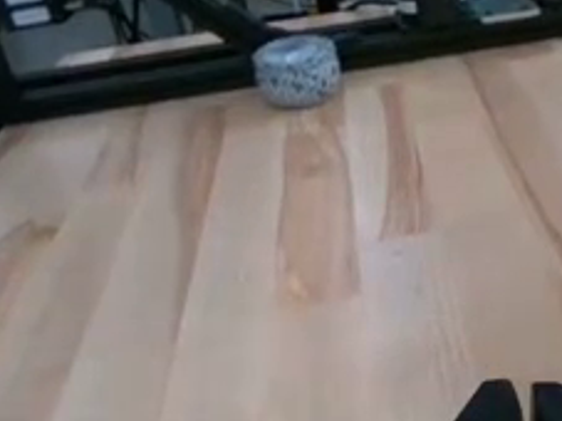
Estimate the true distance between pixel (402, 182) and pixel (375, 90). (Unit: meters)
around 0.161 m
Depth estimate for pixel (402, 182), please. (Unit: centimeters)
around 48.0 cm
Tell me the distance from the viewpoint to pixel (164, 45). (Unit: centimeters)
around 80.4 cm
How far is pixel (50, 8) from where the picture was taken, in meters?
around 1.821 m
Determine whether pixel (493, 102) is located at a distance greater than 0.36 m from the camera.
yes
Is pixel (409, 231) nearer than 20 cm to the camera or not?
no
